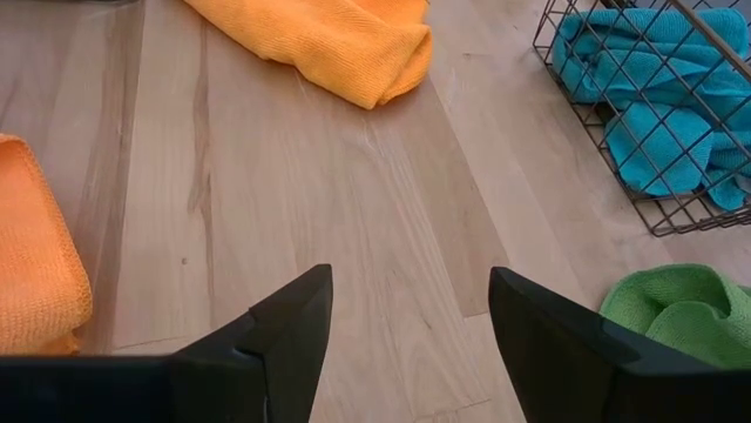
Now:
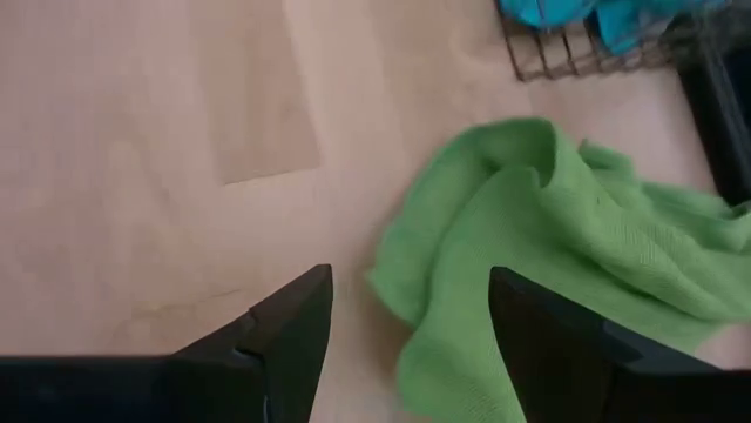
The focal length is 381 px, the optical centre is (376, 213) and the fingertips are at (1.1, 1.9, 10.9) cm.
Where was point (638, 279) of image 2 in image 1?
out of view
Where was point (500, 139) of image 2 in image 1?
[663, 280]
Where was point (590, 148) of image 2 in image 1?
[741, 288]
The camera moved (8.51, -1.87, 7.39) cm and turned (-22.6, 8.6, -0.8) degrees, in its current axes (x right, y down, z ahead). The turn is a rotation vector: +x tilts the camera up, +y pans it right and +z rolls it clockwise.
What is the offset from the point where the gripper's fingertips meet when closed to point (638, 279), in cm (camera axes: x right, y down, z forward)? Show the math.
Match in image 1: out of view, so can't triangulate
Depth by eye ~ 18.4 cm
Right of the camera = (x - centre x) * depth / focal length = (638 - 376) * 18.4 / 381 = 12.7 cm
Down from the camera = (y - centre y) * depth / focal length = (279 - 213) * 18.4 / 381 = 3.2 cm
Offset = (right, down, depth) - fingertips = (12.7, 3.2, 18.4) - (1.1, 1.9, 10.9) = (11.6, 1.3, 7.5) cm
Is that point where the fingertips would close? no
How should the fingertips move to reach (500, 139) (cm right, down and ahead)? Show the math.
Match in image 1: (663, 280)
Lens distortion: small
Corrected for the turn = (663, 280) rotated by (22.6, -8.6, 0.8) degrees = (584, 132)
Disparity in x = 584 - 500 = 84 px
Pixels from centre = 584 - 376 = 208 px
Depth = (focal length * move right - pixels from centre * move ahead) / disparity = (381 * 8.51 - 208 * 7.39) / 84 = (3242.31 - 1537.12) / 84 = 1705.19 / 84 = 20.3 cm
Right of the camera = (x - centre x) * depth / focal length = (500 - 376) * 20.3 / 381 = 6.6 cm
Down from the camera = (y - centre y) * depth / focal length = (139 - 213) * 20.3 / 381 = -3.9 cm
Offset = (right, down, depth) - fingertips = (6.6, -3.9, 20.3) - (1.1, 1.9, 10.9) = (5.5, -5.8, 9.4) cm
Is that point where the fingertips would close? no
